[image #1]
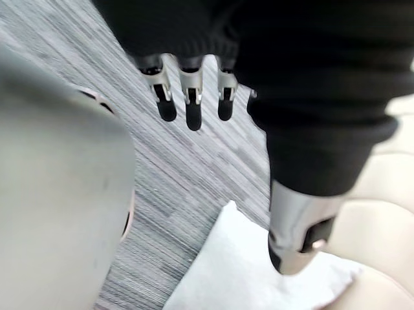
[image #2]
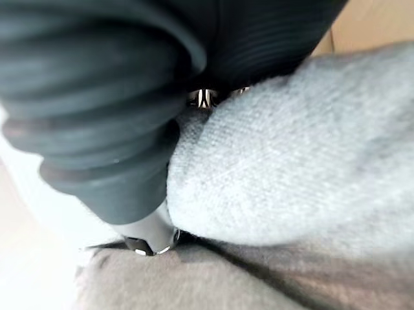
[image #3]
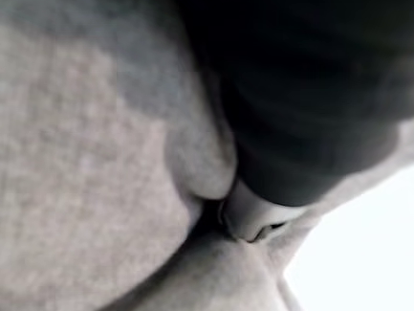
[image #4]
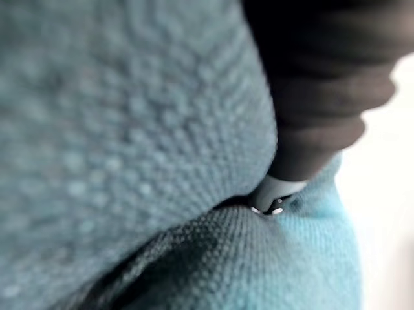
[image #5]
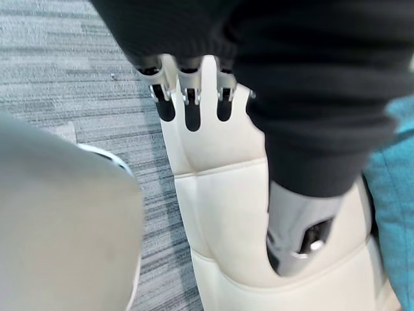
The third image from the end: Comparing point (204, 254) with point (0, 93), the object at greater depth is point (204, 254).
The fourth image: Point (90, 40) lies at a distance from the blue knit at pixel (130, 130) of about 1.5 cm.
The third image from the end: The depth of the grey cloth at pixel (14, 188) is 5.1 cm.
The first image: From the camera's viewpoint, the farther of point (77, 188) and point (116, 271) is point (116, 271).
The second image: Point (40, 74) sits 3.4 cm from the camera.
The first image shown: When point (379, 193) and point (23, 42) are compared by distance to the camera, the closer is point (23, 42).
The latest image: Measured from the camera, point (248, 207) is 29.9 cm away.
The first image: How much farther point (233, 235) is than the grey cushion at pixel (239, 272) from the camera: 10.4 cm.
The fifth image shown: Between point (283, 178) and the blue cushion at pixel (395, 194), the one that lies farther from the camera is the blue cushion at pixel (395, 194).
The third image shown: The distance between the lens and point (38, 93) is 5.0 cm.
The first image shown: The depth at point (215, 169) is 68.1 cm.
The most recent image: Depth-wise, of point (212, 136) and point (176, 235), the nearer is point (212, 136).
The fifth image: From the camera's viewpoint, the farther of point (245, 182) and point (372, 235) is point (372, 235).
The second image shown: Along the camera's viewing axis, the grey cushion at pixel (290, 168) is 5.2 cm out.
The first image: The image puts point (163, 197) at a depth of 58.2 cm.
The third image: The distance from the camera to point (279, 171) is 6.7 cm.
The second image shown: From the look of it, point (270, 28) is 4.9 cm from the camera.
